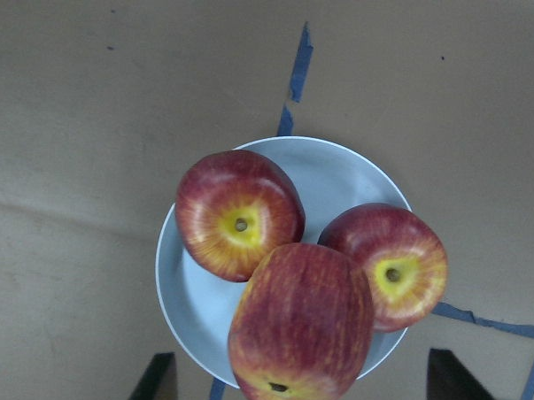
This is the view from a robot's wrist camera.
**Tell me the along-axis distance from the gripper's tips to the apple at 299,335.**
1.2 cm

